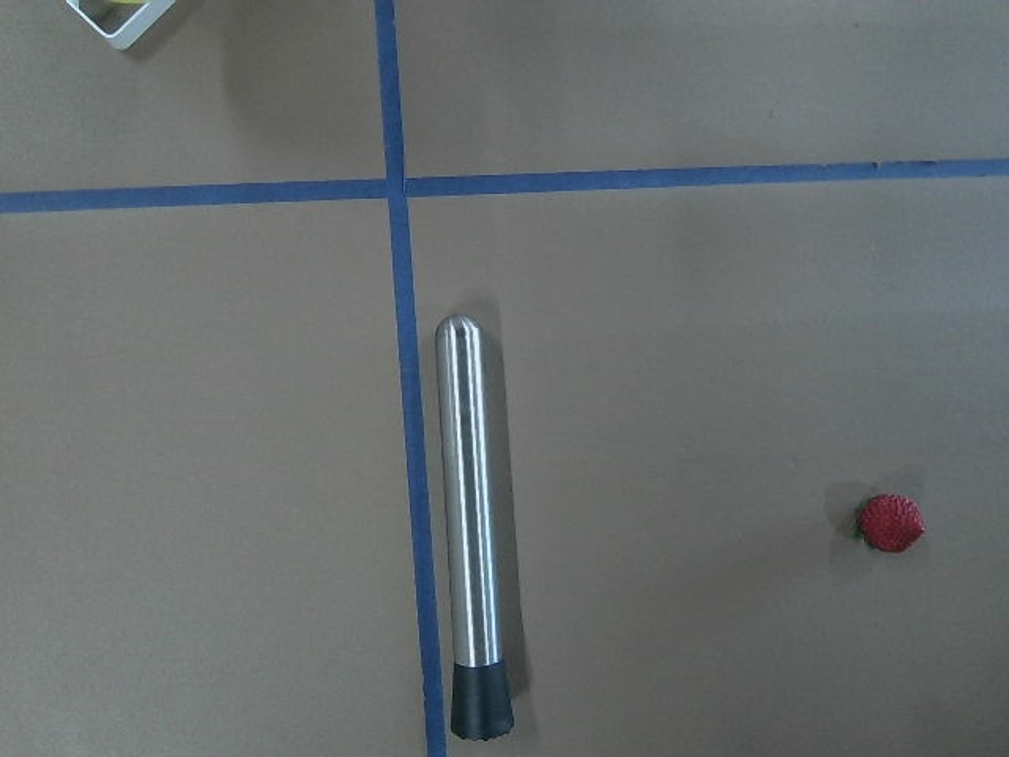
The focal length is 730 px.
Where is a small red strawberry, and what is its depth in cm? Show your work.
Pixel: (891, 524)
Opposite edges: (869, 543), (911, 500)
Size in the image = sqrt((911 - 869)^2 + (543 - 500)^2) = 60 px
Physical size: about 3.2 cm
Distance from the camera = focal length * physical size / size in the image = 730 * 3.2 / 60 = 38.9 cm
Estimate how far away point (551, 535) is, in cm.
38.9
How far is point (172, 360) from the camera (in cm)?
36.4
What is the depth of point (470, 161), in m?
0.382
